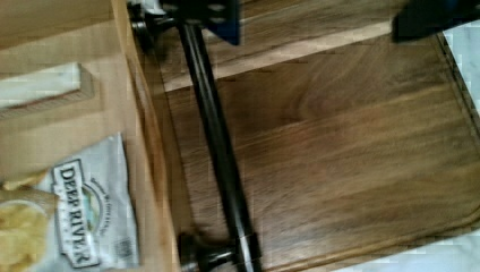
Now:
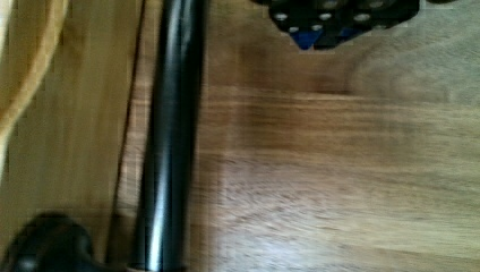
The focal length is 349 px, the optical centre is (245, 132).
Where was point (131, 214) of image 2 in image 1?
[206, 228]
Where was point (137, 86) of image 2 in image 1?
[182, 156]
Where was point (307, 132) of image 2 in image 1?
[285, 148]
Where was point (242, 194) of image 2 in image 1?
[263, 195]
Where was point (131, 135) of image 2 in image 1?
[189, 185]
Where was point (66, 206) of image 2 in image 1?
[184, 228]
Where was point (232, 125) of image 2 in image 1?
[244, 159]
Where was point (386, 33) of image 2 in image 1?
[308, 80]
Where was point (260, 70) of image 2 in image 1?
[247, 123]
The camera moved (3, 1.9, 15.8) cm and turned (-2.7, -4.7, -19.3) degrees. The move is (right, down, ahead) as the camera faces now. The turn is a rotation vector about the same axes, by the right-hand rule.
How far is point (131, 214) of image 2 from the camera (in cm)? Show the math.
In image 1: (206, 228)
Lens distortion: small
With the camera's turn undone = (206, 228) rotated by (2.7, 4.7, 19.3) degrees = (208, 197)
Disparity in x = 208 - 131 = 77 px
Pixels from centre = 208 - 245 = -37 px
Depth = (focal length * move right - pixels from centre * move ahead) / disparity = (349 * 3 - (-37) * 15.8) / 77 = (1047 - (-584.6)) / 77 = 1631.6 / 77 = 21.2 cm
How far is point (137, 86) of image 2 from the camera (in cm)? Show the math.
In image 1: (182, 156)
Lens distortion: small
With the camera's turn undone = (182, 156) rotated by (2.7, 4.7, 19.3) degrees = (209, 122)
Disparity in x = 209 - 137 = 72 px
Pixels from centre = 209 - 245 = -36 px
Depth = (focal length * move right - pixels from centre * move ahead) / disparity = (349 * 3 - (-36) * 15.8) / 72 = (1047 - (-568.8)) / 72 = 1615.8 / 72 = 22.4 cm
